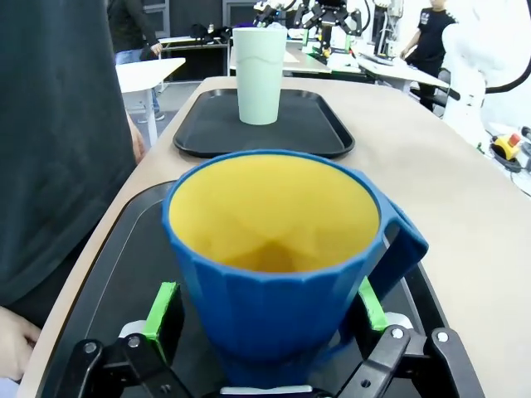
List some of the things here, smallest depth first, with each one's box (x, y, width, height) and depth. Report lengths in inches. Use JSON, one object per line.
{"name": "black tray", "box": [37, 182, 410, 216], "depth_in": 8.4}
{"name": "white table", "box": [18, 77, 513, 321], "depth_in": 11.4}
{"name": "light green cup", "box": [233, 27, 54, 98], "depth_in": 16.4}
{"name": "black tray", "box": [173, 89, 182, 69], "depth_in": 18.8}
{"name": "white table", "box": [116, 58, 69, 88], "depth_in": 35.2}
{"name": "white table", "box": [356, 56, 93, 38], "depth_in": 65.5}
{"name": "white table", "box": [230, 46, 101, 28], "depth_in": 72.3}
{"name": "white table", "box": [158, 36, 72, 56], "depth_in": 148.3}

